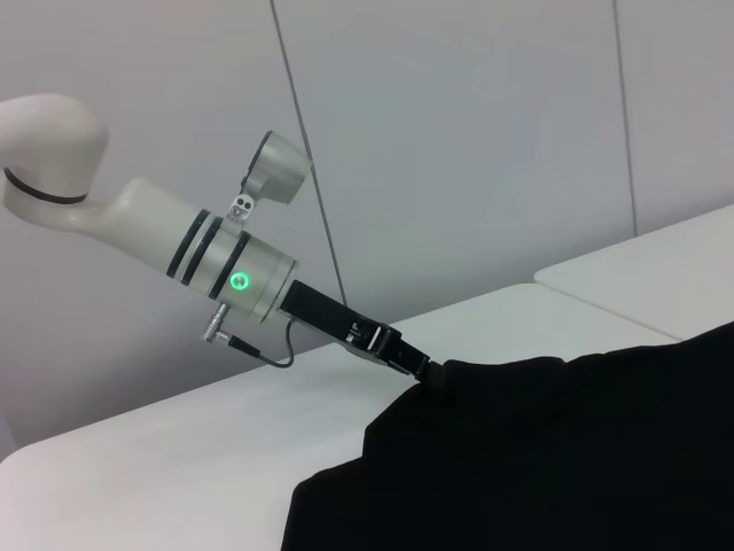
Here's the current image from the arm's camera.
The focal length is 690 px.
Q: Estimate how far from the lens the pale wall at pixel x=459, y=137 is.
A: About 81.2 cm
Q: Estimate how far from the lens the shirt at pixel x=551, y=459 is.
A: About 46.5 cm
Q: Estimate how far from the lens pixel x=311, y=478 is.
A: About 51.1 cm
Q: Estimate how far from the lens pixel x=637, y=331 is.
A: About 63.5 cm
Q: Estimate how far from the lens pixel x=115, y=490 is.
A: About 56.5 cm
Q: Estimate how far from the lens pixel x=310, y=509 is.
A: About 47.7 cm
